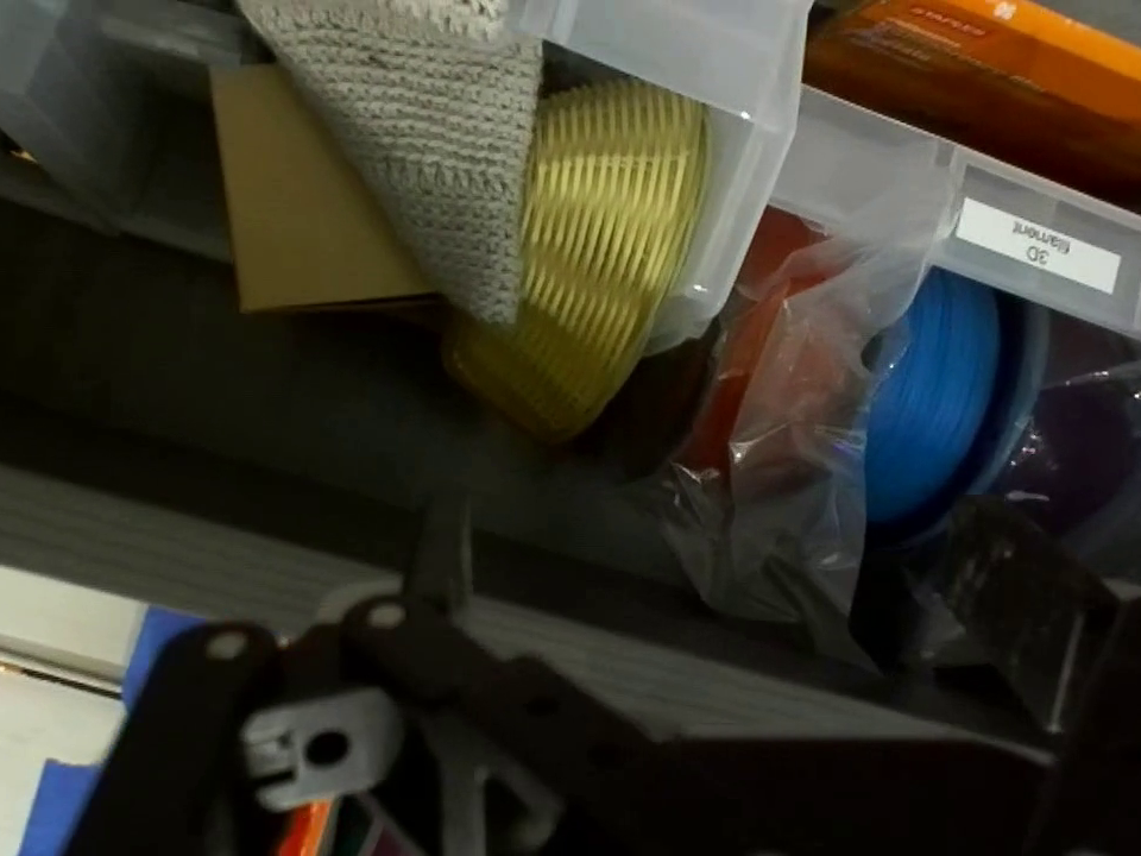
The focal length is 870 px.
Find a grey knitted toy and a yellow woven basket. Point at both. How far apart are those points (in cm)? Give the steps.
Grey knitted toy: pixel (413, 69), depth: about 32.9 cm
Yellow woven basket: pixel (619, 146), depth: about 33.7 cm
Gap in the image plane: about 8.3 cm
Depth gap = 33.7 - 32.9 = 0.8 cm
Total distance = sqrt(gap in the image plane^2 + depth gap^2) = sqrt(8.3^2 + 0.8^2) = 8.3 cm
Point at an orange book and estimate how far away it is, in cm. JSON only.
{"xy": [983, 69], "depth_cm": 41.5}
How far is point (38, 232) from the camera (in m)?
0.545
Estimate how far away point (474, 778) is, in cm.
9.4
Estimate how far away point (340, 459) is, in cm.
57.8
